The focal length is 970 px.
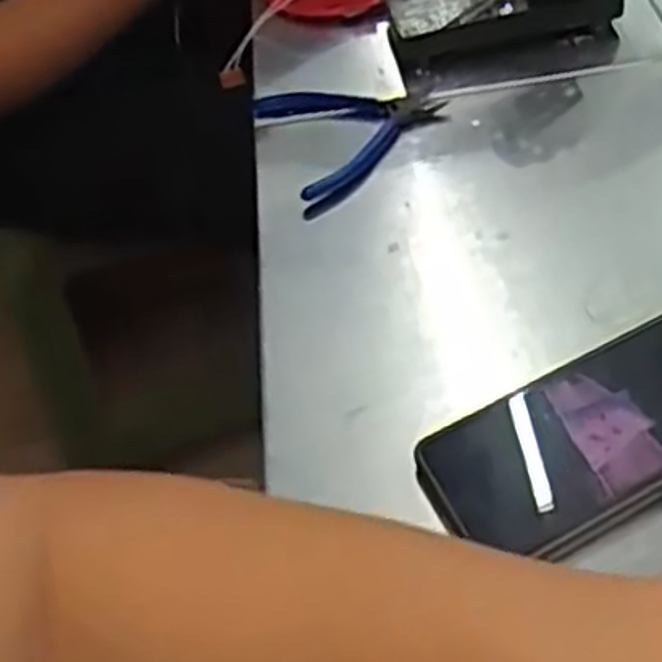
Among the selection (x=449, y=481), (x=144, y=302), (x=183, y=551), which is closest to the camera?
(x=183, y=551)

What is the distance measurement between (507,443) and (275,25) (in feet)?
1.380

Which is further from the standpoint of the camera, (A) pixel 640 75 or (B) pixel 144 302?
(B) pixel 144 302

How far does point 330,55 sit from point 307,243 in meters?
0.245

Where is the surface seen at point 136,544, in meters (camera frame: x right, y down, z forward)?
(-0.063, 0.069, 0.343)

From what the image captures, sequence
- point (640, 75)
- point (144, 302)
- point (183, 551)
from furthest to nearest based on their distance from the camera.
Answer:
point (144, 302) → point (640, 75) → point (183, 551)

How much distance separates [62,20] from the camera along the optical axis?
2.665 ft

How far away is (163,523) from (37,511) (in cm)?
4.2

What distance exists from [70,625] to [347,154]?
364 mm

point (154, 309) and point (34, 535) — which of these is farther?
point (154, 309)

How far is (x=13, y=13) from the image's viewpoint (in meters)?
0.798

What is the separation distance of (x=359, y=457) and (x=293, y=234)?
162 millimetres

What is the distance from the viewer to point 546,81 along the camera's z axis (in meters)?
0.640

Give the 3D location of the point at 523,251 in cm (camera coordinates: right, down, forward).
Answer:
(11.0, -4.5, 54.3)

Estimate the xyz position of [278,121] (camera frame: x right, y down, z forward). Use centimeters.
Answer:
(-3.5, -14.2, 65.9)

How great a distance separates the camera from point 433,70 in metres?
0.669

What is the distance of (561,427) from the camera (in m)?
0.448

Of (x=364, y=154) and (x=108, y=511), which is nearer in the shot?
(x=108, y=511)

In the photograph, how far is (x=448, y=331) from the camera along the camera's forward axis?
0.510 metres

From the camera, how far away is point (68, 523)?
1.142 ft

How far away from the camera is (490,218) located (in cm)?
55.8

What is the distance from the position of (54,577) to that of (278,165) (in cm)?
34.1

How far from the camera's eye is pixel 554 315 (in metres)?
0.508
